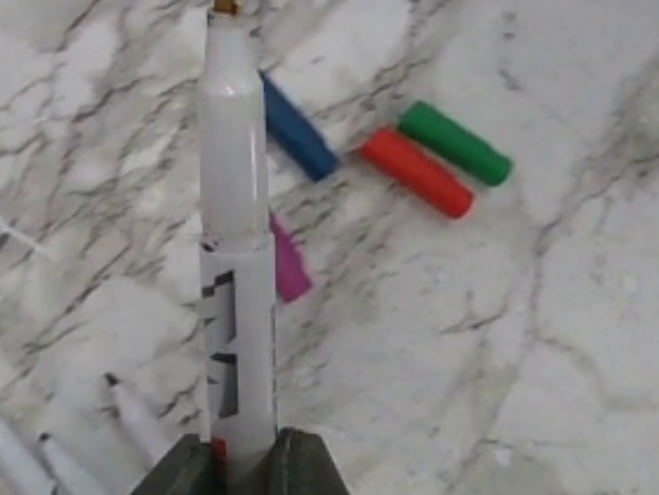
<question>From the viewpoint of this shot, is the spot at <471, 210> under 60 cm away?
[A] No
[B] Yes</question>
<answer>[B]</answer>
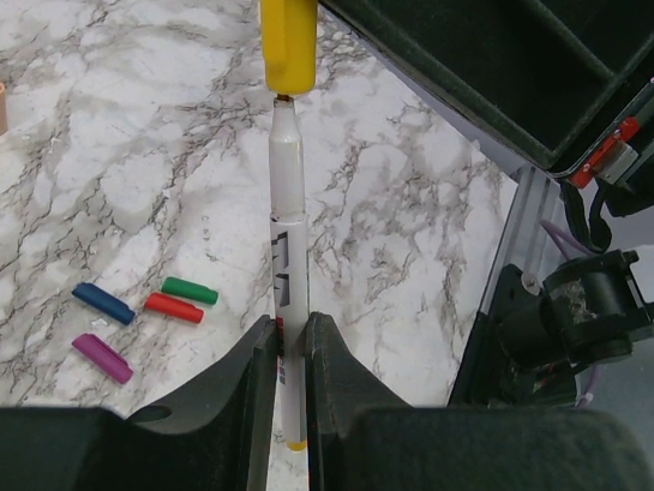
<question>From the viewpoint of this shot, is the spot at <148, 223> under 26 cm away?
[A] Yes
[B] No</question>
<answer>[B]</answer>
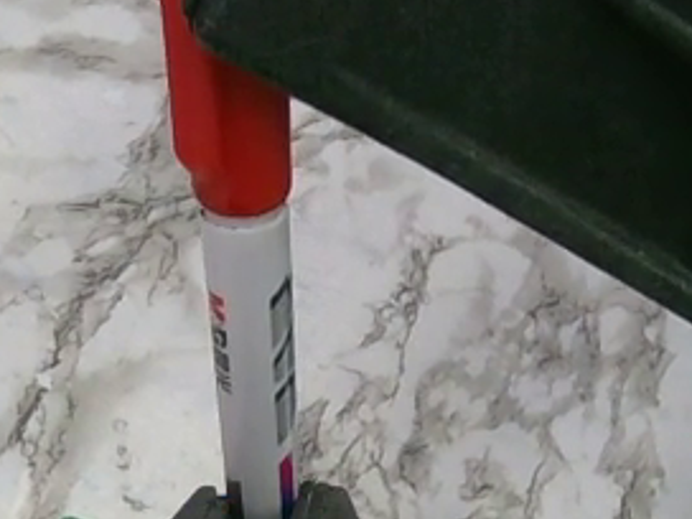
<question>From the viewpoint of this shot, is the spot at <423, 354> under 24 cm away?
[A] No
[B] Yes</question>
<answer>[A]</answer>
